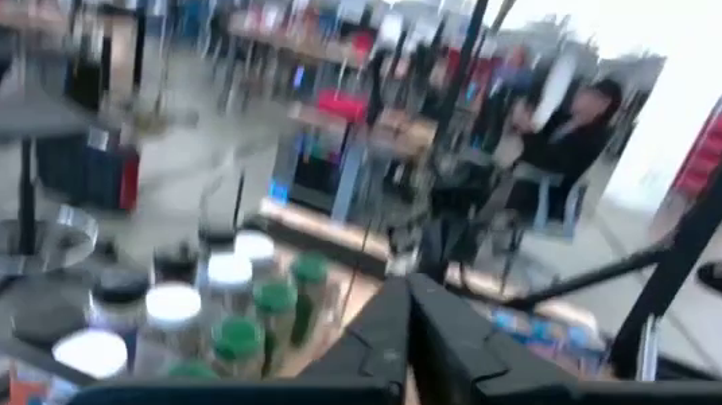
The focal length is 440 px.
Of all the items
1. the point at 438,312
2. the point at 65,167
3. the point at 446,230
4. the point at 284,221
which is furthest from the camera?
the point at 65,167

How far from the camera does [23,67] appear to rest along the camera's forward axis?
276.7cm

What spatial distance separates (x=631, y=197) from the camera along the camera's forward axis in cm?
424.1

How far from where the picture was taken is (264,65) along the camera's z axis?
443.8cm

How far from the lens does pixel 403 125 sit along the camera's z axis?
2.425 m

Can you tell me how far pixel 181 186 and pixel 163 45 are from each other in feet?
7.110

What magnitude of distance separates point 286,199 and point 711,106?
3.787 meters

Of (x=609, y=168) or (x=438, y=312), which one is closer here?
(x=438, y=312)

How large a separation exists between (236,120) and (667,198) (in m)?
4.323

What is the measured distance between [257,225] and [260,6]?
4.006 meters

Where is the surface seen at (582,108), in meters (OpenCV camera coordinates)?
(1.176, -0.499, 2.308)

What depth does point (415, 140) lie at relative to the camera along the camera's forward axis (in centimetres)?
232.7

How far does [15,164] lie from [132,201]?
0.840 metres

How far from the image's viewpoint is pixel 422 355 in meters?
0.086

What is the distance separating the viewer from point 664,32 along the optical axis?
11.674 feet

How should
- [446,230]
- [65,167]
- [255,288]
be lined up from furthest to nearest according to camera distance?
[65,167]
[446,230]
[255,288]

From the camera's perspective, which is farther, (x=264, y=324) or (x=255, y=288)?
(x=255, y=288)

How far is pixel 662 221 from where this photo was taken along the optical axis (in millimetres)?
4163

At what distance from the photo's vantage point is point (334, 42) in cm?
411.4

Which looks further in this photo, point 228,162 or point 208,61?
point 208,61

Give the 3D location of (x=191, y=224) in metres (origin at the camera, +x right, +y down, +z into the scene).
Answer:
(-0.969, 0.125, 2.507)

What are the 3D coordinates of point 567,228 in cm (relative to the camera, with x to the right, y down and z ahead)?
(128.1, 15.9, 267.6)

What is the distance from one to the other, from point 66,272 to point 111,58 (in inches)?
93.82
